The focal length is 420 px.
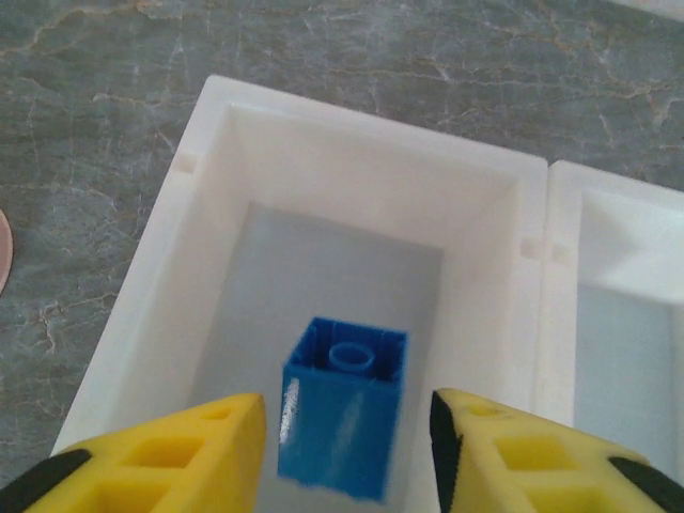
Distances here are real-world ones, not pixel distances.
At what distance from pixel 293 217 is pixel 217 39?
123mm

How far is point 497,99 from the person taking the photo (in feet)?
0.81

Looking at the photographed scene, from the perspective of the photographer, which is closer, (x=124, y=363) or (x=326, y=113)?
(x=124, y=363)

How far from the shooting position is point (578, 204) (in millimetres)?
138

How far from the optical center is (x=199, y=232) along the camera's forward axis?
139 millimetres

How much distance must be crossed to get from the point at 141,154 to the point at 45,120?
0.05m

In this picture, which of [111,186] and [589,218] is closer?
[589,218]

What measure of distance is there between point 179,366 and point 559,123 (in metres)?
0.24

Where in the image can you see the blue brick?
(342, 412)

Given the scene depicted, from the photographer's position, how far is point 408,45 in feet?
0.84

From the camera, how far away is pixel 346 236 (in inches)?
8.19

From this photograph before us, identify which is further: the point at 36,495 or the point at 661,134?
the point at 661,134

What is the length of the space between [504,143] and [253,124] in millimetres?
158

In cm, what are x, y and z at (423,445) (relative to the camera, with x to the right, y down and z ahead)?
(3.7, 7.9, 17.6)

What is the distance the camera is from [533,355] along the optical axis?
0.398ft

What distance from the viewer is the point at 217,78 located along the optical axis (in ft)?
0.46

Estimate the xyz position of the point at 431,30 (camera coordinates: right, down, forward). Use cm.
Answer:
(5.9, -14.2, 26.0)

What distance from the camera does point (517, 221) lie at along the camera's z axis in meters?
0.13
